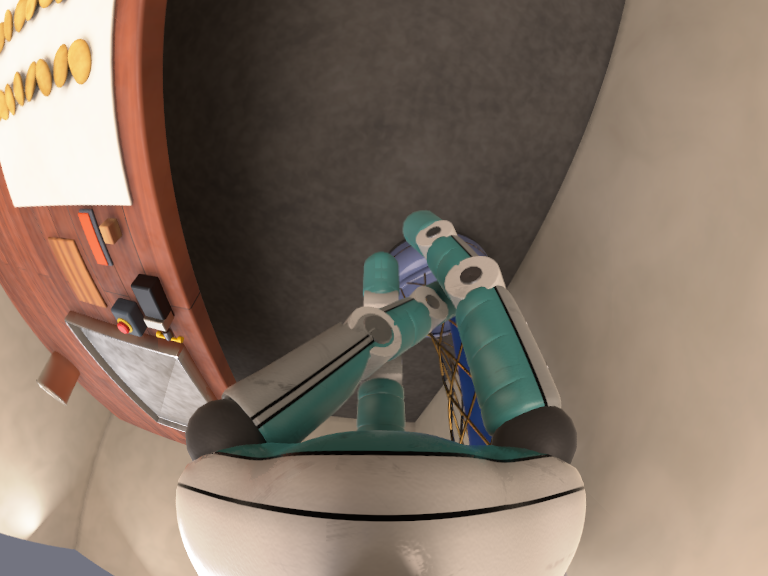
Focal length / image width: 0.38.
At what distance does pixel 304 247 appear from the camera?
54.49 inches

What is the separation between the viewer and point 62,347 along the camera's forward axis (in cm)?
73.8

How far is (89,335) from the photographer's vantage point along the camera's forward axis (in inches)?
24.00

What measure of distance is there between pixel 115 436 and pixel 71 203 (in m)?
3.31

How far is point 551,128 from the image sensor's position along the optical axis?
94.8 centimetres

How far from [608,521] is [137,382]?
176.0 centimetres

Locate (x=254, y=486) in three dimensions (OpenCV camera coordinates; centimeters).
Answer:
(-1.7, 2.6, 2.9)

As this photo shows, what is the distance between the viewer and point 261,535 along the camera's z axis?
0.074ft

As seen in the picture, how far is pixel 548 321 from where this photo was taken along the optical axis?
3.792 feet

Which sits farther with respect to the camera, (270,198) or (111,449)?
(111,449)

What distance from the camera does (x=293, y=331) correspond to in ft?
6.02

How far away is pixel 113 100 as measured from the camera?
0.22m

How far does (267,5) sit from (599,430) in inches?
74.95

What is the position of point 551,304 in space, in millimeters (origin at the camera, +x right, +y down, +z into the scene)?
(748, 74, 1151)

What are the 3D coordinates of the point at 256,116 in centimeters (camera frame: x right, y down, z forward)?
(-50.5, -67.9, 93.8)

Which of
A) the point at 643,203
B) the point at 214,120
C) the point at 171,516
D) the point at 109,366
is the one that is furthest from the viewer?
the point at 171,516

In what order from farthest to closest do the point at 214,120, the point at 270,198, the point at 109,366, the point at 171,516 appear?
the point at 171,516, the point at 270,198, the point at 214,120, the point at 109,366

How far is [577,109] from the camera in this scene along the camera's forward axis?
87.0 cm

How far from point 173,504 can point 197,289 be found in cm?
281.7

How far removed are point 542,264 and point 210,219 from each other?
5.397 feet

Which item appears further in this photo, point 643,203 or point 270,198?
point 270,198

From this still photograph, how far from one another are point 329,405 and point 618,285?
42.71 inches
